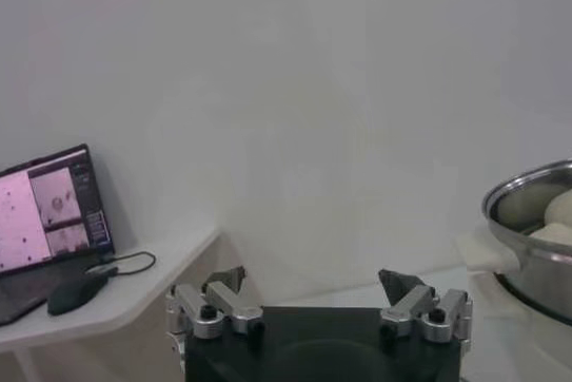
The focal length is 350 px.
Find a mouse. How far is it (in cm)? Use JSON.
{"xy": [72, 294], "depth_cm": 51.0}
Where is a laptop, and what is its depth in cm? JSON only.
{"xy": [37, 202], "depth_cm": 78.7}
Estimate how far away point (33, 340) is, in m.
0.46
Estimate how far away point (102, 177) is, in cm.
80.2
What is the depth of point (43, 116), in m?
0.79
